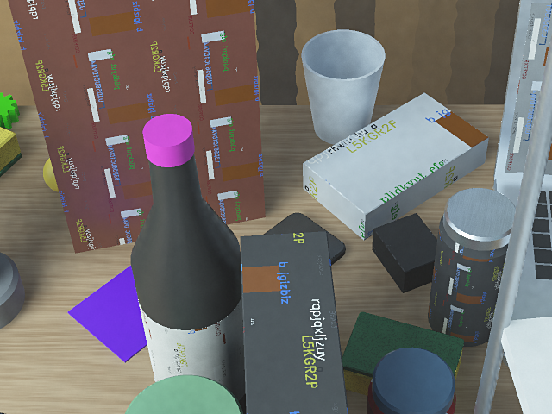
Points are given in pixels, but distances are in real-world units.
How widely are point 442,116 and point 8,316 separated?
463mm

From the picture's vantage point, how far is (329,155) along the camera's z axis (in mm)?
972

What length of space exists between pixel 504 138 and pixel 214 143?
0.279 meters

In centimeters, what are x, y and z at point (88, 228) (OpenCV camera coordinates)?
(-17.3, 2.0, 92.3)

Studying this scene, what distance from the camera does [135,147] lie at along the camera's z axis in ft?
2.845

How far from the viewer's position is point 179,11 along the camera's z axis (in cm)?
77.9

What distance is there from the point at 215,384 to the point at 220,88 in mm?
275

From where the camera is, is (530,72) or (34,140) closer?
(530,72)

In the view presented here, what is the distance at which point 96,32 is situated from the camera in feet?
2.542

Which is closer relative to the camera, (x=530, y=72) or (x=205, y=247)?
(x=205, y=247)

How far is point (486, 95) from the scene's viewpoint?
1.381 meters

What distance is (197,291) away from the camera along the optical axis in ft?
2.178

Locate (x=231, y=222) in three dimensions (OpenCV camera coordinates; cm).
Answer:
(-4.3, 1.4, 96.1)

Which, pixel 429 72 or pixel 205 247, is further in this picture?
pixel 429 72

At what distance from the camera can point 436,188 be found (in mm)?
976

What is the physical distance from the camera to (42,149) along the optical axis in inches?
41.16

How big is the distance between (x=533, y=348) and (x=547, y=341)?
0.010 meters
